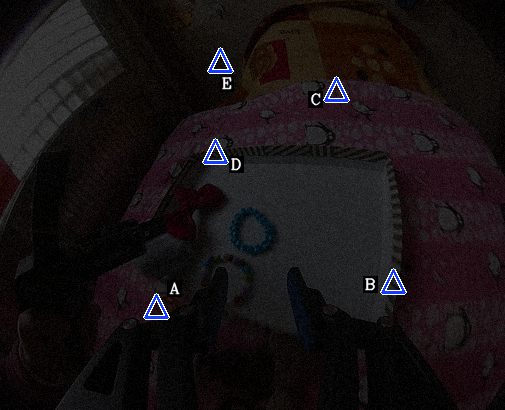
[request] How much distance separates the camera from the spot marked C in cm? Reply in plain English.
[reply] About 29.5 centimeters.
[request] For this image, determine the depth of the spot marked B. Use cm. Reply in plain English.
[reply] 13.5 centimeters or so.
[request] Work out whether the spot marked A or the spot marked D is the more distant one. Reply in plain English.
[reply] The spot marked D, I'd say.
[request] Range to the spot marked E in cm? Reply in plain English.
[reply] Close to 53.3 centimeters.
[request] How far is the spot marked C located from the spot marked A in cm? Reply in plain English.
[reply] It's about 49.7 centimeters.
